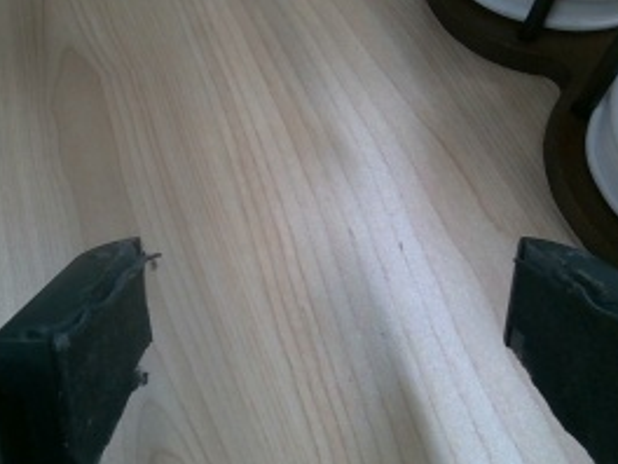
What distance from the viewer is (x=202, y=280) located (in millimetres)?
173

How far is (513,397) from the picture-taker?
0.501ft

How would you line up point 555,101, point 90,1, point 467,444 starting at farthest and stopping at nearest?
point 90,1
point 555,101
point 467,444

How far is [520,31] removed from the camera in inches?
7.56

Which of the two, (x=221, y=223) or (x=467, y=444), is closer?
(x=467, y=444)

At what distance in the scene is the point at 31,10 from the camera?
0.763ft

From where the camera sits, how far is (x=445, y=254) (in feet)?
0.566

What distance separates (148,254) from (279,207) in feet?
0.160

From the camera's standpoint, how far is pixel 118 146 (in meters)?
0.197

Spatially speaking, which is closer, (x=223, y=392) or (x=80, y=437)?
(x=80, y=437)

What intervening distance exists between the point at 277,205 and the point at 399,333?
0.062 meters

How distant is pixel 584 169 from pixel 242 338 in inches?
4.91

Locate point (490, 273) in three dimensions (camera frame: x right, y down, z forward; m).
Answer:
(0.059, 0.014, 0.169)

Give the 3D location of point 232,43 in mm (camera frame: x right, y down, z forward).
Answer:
(-33, -80, 216)

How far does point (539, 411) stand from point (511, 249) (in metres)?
0.051

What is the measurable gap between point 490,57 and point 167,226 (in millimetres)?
140

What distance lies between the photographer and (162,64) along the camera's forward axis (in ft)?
0.702

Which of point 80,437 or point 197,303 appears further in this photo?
point 197,303

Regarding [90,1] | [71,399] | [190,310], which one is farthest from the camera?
[90,1]

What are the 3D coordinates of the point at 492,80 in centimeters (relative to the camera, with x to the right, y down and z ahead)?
(7.1, -5.9, 20.1)

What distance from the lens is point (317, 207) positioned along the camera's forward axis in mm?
182

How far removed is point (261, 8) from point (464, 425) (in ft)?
0.604

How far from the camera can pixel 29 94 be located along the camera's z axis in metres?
0.211
